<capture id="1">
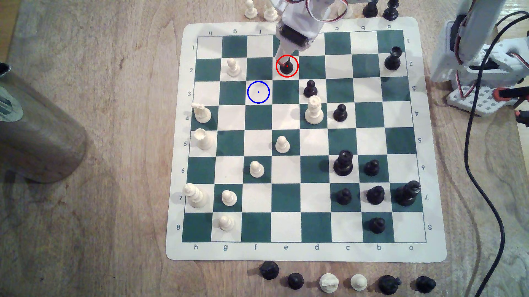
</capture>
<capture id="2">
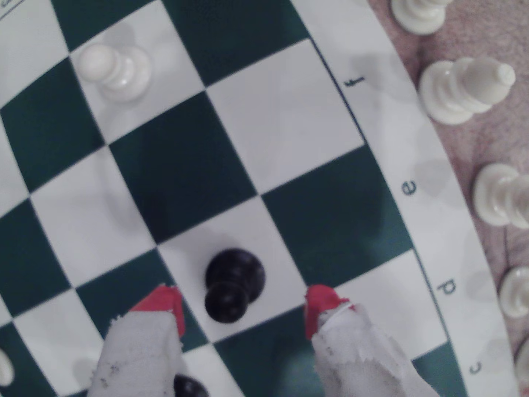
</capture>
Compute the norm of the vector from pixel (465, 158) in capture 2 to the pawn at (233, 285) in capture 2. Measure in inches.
3

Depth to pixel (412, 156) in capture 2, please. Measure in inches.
5

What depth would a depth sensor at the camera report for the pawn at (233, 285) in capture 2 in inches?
5

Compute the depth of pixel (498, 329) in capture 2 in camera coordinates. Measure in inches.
5

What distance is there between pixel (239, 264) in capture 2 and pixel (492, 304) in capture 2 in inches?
4

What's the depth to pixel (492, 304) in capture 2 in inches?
5

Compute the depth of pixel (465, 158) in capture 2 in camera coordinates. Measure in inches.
5

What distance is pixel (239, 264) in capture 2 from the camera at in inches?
5

